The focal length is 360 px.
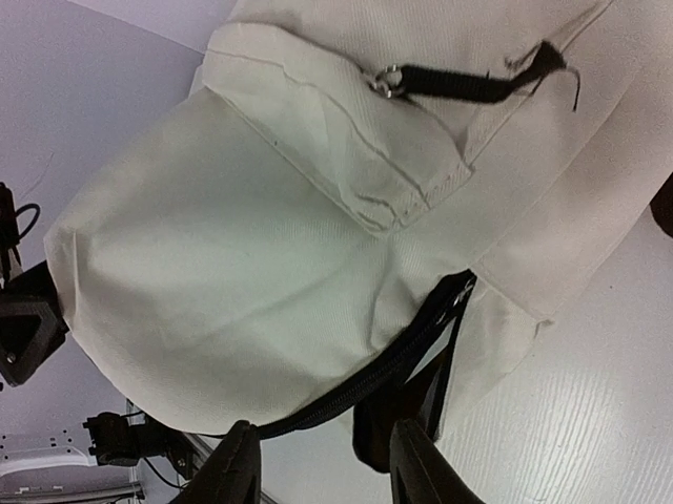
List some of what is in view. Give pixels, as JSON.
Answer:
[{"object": "black zipper", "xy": [410, 352]}]

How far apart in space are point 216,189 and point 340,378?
10.4 cm

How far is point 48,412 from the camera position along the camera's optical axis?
0.546 metres

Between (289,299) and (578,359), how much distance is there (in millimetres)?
198

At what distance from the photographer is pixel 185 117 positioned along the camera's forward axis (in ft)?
0.641

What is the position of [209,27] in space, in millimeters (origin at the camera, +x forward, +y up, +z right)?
(627, 468, -248)

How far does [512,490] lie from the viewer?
208 millimetres

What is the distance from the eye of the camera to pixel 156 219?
0.171 meters

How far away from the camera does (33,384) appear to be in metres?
0.525

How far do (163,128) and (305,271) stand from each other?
0.133 meters

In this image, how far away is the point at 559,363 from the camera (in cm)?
20.6

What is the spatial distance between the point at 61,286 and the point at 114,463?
0.462m

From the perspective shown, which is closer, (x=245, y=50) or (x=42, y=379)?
(x=245, y=50)

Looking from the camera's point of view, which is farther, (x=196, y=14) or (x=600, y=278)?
(x=196, y=14)

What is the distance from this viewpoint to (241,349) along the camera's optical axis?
6.22 inches

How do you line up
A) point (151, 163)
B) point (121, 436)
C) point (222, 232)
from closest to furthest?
point (222, 232) → point (151, 163) → point (121, 436)

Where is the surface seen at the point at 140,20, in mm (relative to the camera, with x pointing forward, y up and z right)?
(590, 496, -402)

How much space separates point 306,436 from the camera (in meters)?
0.354
